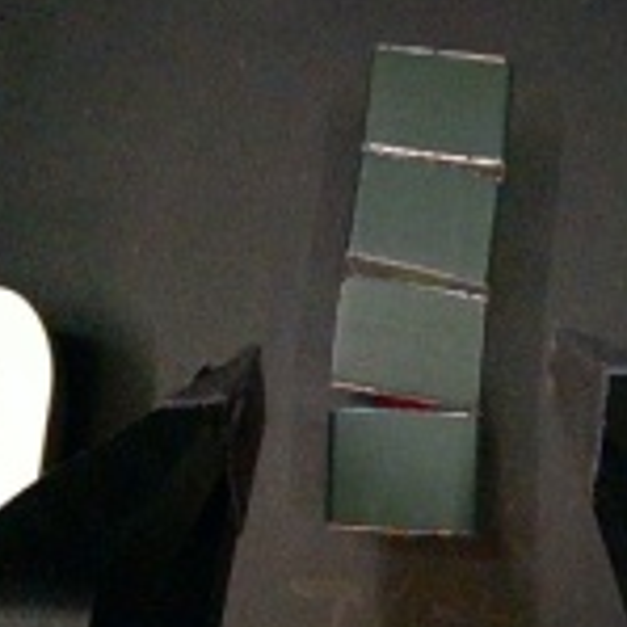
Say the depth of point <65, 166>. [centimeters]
~21.6 centimeters.
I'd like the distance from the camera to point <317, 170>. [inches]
~7.9 inches.
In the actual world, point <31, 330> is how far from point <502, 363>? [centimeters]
~12.3 centimeters.
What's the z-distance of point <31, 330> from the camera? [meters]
~0.168 meters.
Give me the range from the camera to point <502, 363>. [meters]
~0.184 meters.
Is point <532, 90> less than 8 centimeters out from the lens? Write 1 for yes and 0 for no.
0
